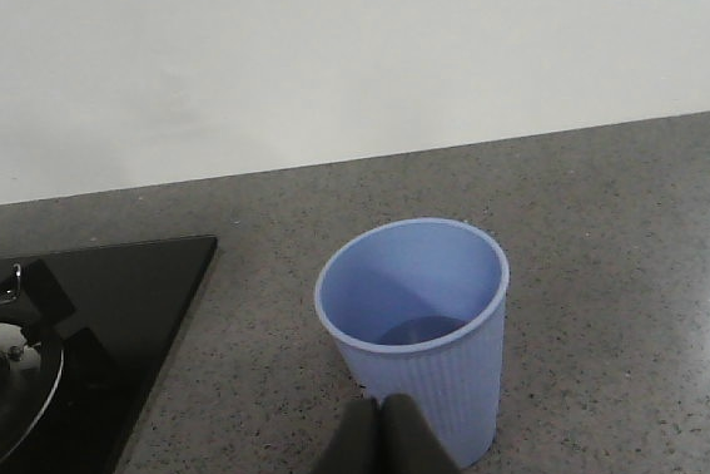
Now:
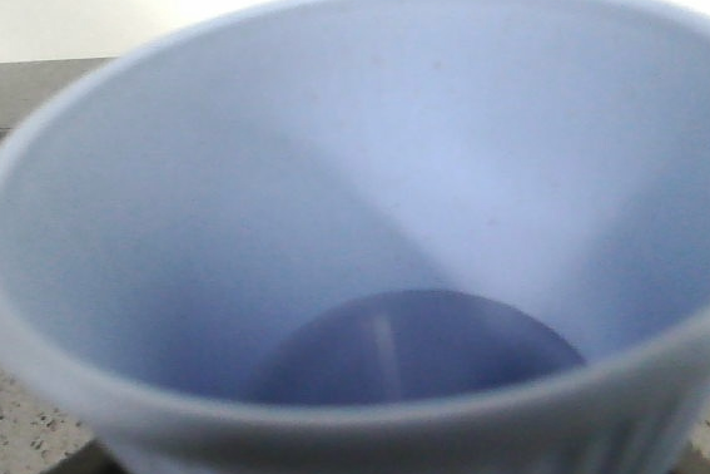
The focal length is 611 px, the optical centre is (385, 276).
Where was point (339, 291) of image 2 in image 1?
[397, 323]
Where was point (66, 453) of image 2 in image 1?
[277, 405]
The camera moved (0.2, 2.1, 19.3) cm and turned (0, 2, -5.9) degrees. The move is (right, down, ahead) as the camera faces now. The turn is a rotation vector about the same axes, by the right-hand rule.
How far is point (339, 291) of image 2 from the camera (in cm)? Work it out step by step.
In image 1: (397, 323)
Lens distortion: small
Without the rotation = (397, 323) rotated by (0, -2, 5.9) degrees = (371, 323)
Shift in x = 371 − 339 = 32 px
Pixels from centre = 371 − 385 = -14 px
Depth = (focal length × move right − pixels from centre × move ahead) / shift = (611 × 0.2 − (-14) × 19.3) / 32 = (122.2 − (-270.2)) / 32 = 392.4 / 32 = 12.3 cm
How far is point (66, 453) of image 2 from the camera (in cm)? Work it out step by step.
In image 1: (277, 405)
Lens distortion: small
Without the rotation = (277, 405) rotated by (0, -2, 5.9) degrees = (242, 393)
Shift in x = 242 − 66 = 176 px
Pixels from centre = 242 − 385 = -143 px
Depth = (focal length × move right − pixels from centre × move ahead) / shift = (611 × 0.2 − (-143) × 19.3) / 176 = (122.2 − (-2759.9)) / 176 = 2882.1 / 176 = 16.4 cm
